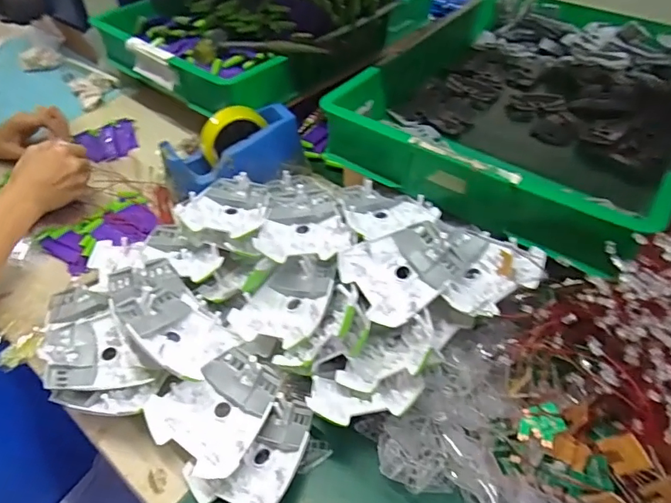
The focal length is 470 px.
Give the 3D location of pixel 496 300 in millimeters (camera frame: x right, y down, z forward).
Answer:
(148, 45, 437)

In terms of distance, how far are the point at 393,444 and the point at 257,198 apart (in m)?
0.33

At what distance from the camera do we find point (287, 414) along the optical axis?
44.2 centimetres

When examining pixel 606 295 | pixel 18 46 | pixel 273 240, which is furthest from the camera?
pixel 18 46

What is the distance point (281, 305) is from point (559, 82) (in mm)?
536

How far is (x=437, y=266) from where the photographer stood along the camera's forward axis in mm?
474

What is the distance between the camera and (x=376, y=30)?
825mm

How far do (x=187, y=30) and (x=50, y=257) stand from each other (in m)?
0.46

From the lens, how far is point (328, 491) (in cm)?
42.4

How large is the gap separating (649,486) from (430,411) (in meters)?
0.17

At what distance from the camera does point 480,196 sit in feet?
1.58

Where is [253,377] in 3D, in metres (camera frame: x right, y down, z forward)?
(-0.081, 0.124, 0.458)

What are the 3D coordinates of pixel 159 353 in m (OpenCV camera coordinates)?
(-0.159, 0.093, 0.419)

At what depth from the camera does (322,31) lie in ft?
2.52

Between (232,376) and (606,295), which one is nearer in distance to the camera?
(606,295)

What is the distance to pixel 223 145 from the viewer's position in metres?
0.64

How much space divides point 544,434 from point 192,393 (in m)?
0.31

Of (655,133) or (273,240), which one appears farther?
(655,133)

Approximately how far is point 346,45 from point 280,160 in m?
0.27

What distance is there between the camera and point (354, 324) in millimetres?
467

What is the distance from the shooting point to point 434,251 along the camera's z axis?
1.571 ft

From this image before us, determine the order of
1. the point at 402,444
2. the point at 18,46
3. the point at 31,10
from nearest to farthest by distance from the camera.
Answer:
the point at 402,444 < the point at 31,10 < the point at 18,46

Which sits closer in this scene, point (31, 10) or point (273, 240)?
point (273, 240)
